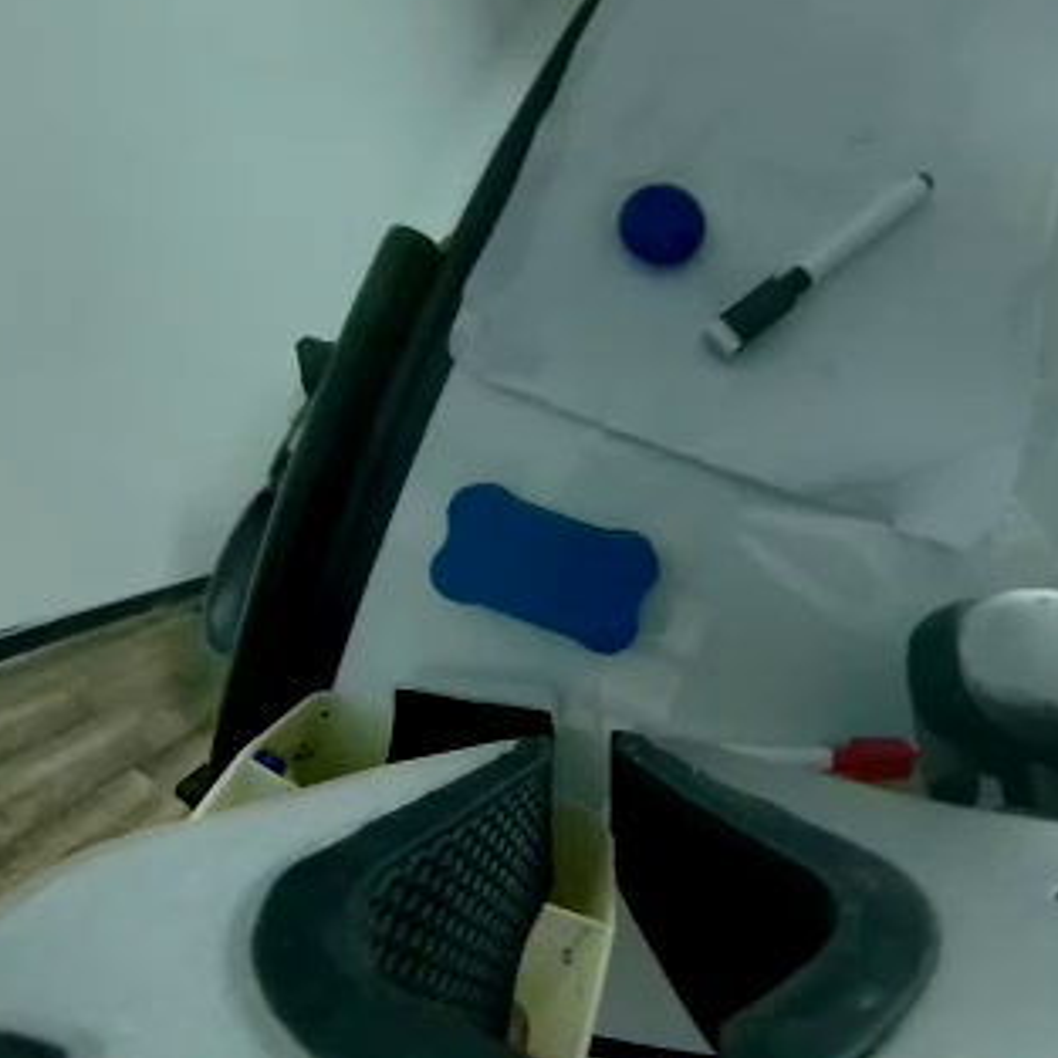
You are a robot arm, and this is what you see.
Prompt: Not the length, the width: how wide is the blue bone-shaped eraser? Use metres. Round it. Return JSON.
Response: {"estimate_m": 0.04}

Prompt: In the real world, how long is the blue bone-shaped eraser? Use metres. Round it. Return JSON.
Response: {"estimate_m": 0.07}

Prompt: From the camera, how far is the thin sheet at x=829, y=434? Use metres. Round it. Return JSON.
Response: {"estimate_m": 0.16}

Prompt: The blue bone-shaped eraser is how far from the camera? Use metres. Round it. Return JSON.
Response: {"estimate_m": 0.16}

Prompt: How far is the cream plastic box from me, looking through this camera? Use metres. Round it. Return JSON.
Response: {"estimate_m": 0.14}

